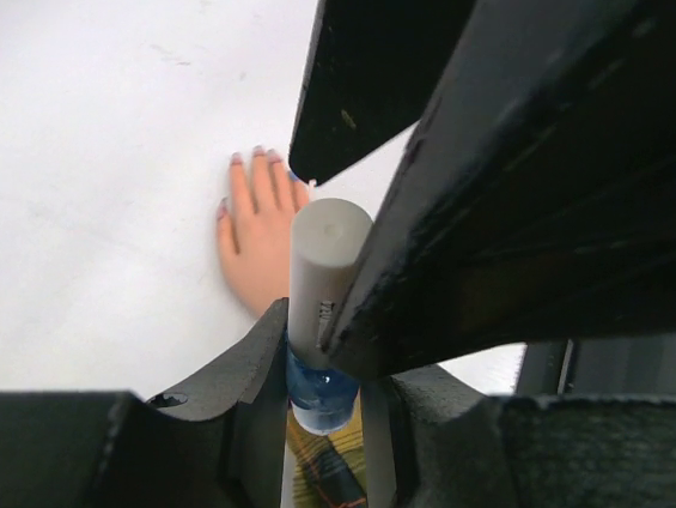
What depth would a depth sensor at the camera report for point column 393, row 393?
Around 7.8 cm.
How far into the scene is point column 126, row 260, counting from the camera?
Around 40.3 cm.
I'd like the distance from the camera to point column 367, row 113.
Around 11.0 cm.
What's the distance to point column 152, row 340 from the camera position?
Around 37.3 cm.
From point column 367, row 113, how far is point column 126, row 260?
Around 35.2 cm.
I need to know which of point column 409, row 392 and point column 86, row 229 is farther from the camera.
Point column 86, row 229.
